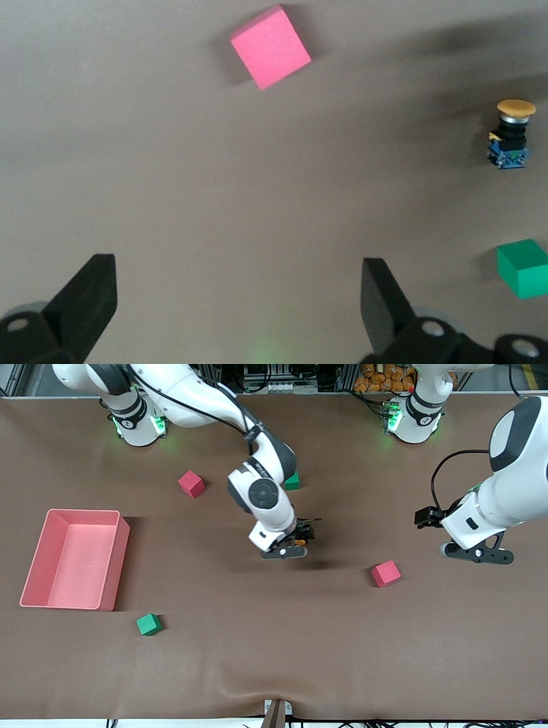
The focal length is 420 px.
end effector approach offset of the pink foam cube located at (272,48)	257 millimeters.
sideways move to the pink foam cube located at (272,48)	Right: 17 millimeters.
Hand cam up/down from the tool axis for the pink foam cube located at (272,48)	Up.
